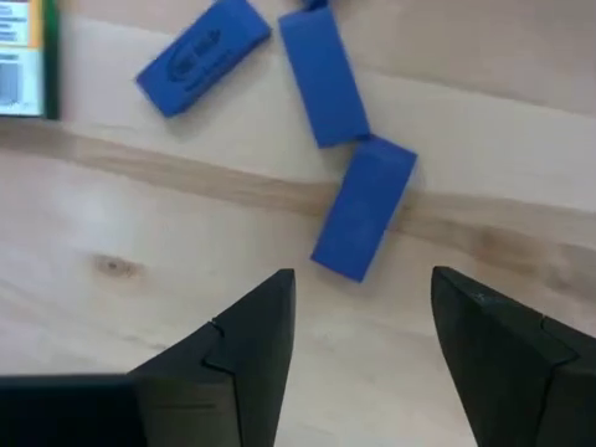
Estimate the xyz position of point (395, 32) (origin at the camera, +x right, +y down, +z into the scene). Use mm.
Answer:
(35, -68, 140)

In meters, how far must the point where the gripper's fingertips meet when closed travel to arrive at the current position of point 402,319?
0.05

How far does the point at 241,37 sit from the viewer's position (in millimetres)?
146

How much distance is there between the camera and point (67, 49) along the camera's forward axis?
6.43 inches

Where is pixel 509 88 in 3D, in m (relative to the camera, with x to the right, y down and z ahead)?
(0.074, -0.047, 0.135)

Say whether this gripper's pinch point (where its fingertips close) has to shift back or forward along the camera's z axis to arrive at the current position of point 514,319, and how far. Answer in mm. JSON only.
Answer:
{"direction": "back", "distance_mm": 35}

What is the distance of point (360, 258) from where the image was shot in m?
0.14

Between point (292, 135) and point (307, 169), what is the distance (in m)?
0.01

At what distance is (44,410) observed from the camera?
0.04m

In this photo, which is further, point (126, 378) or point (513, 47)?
point (513, 47)

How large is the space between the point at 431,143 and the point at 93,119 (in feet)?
0.43

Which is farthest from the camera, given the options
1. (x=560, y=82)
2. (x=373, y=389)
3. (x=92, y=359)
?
(x=92, y=359)

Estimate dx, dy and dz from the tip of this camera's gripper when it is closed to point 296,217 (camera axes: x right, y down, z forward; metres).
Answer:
(-0.021, -0.020, 0.045)

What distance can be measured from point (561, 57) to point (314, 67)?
0.282 feet

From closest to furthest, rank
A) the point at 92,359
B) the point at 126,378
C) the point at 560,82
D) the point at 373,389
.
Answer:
the point at 126,378 → the point at 560,82 → the point at 373,389 → the point at 92,359

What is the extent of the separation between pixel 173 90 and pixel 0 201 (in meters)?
0.09

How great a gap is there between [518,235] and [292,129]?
0.09 metres

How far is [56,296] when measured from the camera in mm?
175

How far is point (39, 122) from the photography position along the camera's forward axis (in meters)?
0.17

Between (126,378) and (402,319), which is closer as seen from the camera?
(126,378)

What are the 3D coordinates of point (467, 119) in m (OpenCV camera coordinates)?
(0.060, -0.037, 0.138)

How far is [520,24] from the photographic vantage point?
132 millimetres

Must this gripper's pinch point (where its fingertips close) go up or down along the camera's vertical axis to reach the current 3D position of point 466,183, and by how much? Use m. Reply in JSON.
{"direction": "up", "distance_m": 0.032}

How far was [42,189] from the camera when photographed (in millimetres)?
171

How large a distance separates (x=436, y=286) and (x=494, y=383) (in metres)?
0.04

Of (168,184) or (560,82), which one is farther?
(168,184)

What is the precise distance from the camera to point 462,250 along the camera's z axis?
0.467ft
